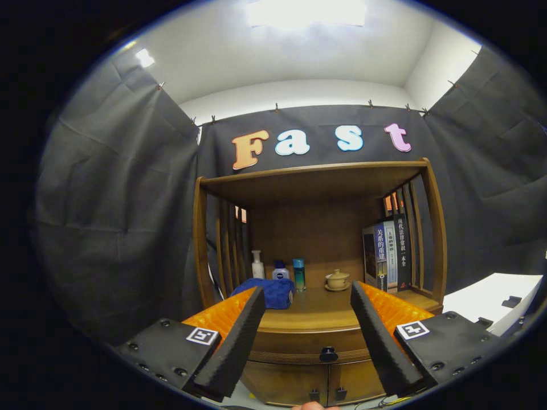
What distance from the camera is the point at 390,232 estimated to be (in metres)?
0.49

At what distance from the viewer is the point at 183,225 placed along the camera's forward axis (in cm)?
123.6

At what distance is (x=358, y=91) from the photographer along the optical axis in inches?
72.58

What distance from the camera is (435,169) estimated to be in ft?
3.81

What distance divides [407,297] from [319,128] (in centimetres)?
157.4

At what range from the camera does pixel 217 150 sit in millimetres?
1728

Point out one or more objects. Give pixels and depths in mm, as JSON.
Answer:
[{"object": "wooden drawer", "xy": [309, 346], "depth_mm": 322}]

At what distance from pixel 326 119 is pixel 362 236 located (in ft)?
4.45

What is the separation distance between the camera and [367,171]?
0.44 m

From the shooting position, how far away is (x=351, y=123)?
1463 mm

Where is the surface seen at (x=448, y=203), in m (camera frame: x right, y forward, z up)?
(1.423, 1.040, 0.035)

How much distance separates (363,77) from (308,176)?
270.8cm

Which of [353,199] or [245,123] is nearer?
[353,199]

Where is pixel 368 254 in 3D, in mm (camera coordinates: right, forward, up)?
(336, 583, -203)

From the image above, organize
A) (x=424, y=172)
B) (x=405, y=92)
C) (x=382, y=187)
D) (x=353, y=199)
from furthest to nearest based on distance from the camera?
(x=405, y=92) → (x=353, y=199) → (x=382, y=187) → (x=424, y=172)

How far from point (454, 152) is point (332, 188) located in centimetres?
158.3

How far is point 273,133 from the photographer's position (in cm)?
159.6

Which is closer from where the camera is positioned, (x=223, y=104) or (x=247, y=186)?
(x=247, y=186)
